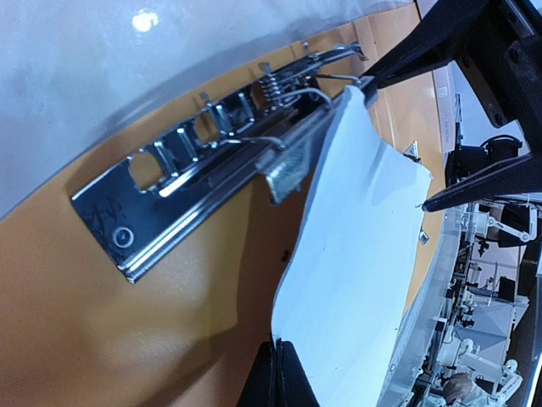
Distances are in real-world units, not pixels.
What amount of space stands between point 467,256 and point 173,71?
3.875 metres

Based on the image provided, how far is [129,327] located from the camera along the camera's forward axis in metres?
0.072

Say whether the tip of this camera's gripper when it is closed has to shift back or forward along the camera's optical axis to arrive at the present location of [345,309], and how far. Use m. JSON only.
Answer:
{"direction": "forward", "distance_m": 0.057}

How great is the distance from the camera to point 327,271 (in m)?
0.127

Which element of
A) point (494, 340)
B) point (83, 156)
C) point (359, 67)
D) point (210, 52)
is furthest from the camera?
point (494, 340)

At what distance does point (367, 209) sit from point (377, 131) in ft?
0.182

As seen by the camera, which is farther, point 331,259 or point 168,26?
point 331,259

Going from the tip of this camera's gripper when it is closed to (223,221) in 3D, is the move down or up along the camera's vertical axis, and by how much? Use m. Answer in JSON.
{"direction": "up", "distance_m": 0.045}

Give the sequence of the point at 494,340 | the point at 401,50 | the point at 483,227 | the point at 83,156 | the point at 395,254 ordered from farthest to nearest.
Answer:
the point at 494,340
the point at 483,227
the point at 395,254
the point at 401,50
the point at 83,156

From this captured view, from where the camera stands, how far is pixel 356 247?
14.9 cm

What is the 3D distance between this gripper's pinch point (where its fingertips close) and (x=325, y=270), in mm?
44

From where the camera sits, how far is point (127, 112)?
6.7 cm

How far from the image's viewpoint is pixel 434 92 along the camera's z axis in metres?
0.331

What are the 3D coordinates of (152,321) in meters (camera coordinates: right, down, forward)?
(-0.034, 0.034, 0.077)

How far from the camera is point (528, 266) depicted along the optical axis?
2.819 m

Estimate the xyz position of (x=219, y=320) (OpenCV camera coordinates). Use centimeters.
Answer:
(-1.8, 4.0, 9.7)

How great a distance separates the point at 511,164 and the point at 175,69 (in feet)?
0.450

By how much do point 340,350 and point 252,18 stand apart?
0.560 feet

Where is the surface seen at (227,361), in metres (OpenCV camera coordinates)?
(-0.017, 0.059, 0.102)

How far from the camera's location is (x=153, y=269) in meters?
0.077

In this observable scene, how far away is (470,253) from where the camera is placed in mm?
3081

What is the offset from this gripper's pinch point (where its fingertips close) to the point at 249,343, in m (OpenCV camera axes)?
(-0.010, 0.004, 0.015)

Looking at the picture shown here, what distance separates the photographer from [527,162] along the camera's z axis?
0.095 metres

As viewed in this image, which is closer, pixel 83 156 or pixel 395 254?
pixel 83 156

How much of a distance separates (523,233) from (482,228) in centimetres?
24.2

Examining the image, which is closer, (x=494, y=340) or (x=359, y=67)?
(x=359, y=67)

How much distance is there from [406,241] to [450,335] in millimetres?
999
